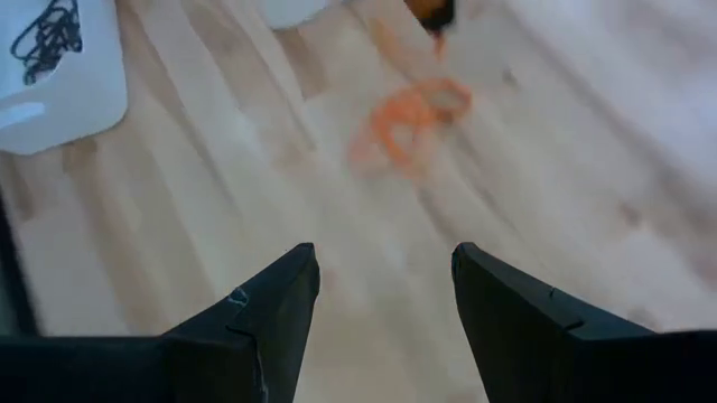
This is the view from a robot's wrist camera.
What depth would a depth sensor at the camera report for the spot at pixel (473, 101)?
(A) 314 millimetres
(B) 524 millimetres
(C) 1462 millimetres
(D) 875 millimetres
(A) 314 millimetres
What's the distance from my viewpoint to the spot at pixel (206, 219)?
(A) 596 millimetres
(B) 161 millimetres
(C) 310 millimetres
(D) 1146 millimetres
(C) 310 millimetres
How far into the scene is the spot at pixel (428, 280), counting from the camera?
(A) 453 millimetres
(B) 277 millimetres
(B) 277 millimetres
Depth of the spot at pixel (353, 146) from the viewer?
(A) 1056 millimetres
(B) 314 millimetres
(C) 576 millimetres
(B) 314 millimetres
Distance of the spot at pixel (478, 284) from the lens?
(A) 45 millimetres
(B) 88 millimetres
(B) 88 millimetres
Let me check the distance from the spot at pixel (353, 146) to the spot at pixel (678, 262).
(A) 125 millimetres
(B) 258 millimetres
(B) 258 millimetres
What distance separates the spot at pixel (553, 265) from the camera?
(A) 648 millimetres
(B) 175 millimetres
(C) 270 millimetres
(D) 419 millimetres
(C) 270 millimetres
